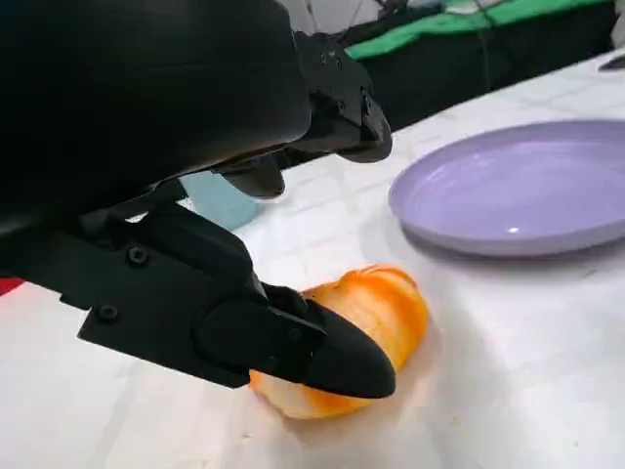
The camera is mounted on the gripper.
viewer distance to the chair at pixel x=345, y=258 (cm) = not in this picture
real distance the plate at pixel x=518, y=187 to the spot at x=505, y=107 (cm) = 25.1
